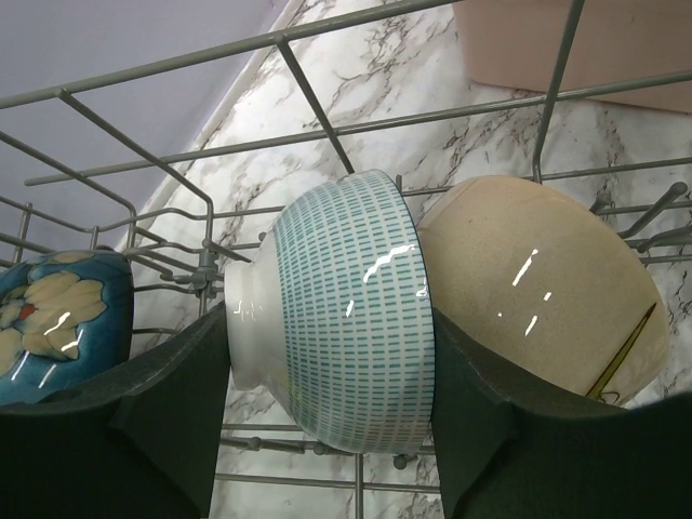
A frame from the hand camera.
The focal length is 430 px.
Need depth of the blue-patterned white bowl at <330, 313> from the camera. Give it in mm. 125 mm
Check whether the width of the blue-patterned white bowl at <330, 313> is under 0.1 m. yes
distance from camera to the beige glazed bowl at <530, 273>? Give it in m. 0.141 m
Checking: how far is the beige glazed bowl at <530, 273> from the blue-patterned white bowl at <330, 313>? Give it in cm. 6.9 cm
